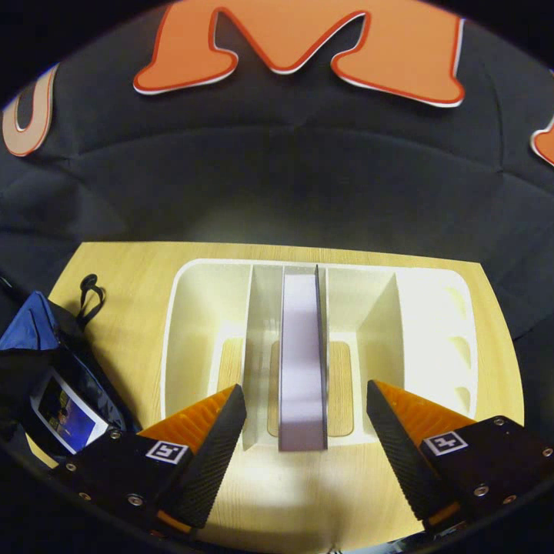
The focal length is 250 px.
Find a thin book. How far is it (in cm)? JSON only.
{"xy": [302, 362], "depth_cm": 15.9}
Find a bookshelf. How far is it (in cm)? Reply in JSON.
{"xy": [432, 307], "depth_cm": 26.6}
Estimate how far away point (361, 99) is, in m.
0.191
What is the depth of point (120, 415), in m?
0.261
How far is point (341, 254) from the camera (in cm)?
52.9
